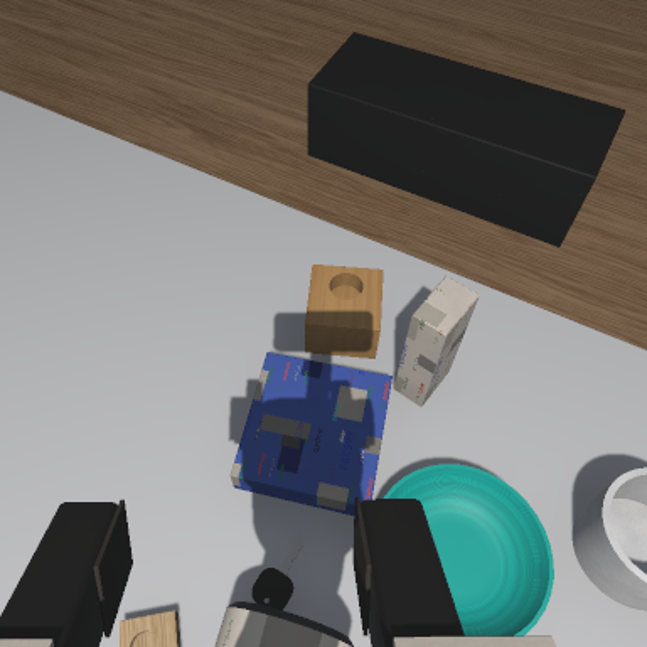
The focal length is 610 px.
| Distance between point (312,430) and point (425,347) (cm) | 10.8 |
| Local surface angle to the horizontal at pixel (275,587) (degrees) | 0 |
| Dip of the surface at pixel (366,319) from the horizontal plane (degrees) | 1 |
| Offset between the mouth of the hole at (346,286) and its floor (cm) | 1.9 |
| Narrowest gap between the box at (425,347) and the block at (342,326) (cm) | 2.9 |
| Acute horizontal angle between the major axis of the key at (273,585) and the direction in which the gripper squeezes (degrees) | 58 |
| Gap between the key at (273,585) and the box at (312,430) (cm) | 2.6 |
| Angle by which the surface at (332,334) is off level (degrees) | 89 |
